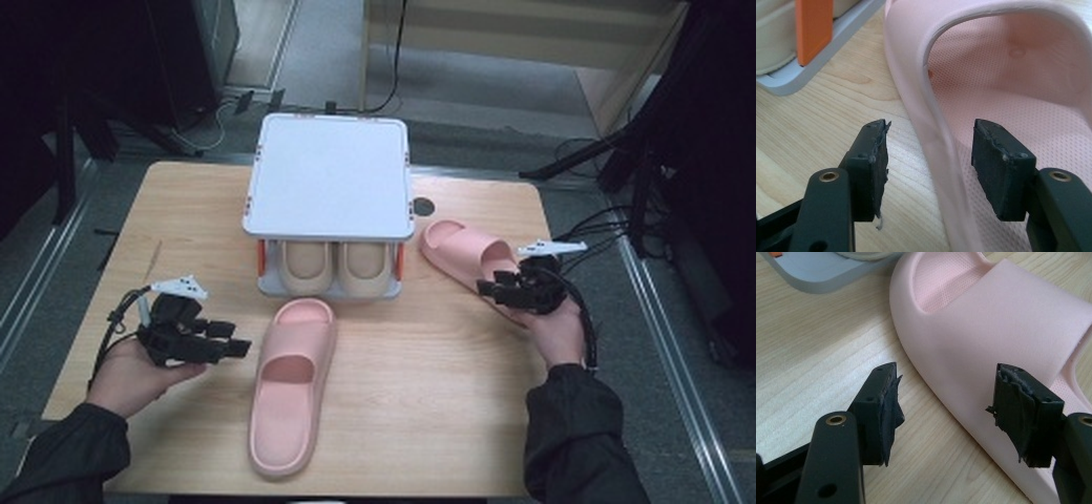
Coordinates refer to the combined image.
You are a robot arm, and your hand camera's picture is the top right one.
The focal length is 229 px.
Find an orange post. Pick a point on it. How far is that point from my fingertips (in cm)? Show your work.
Where the fingertips would meet: pixel (929, 143), depth ~ 11.2 cm
Orange post: pixel (815, 28), depth ~ 18.6 cm
Ahead = object depth - fingertip depth = 18.6 - 11.2 = 7.4 cm
Right of the fingertips ~ -8.8 cm
Down from the fingertips ~ -8.9 cm
Straight-line distance = sqrt(ahead**2 + right**2 + down**2) = sqrt(7.4**2 + (-8.8)**2 + (-8.9)**2) = 14.5 cm
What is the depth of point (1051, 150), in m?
0.14
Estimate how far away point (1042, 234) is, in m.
0.07
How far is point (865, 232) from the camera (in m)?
0.14
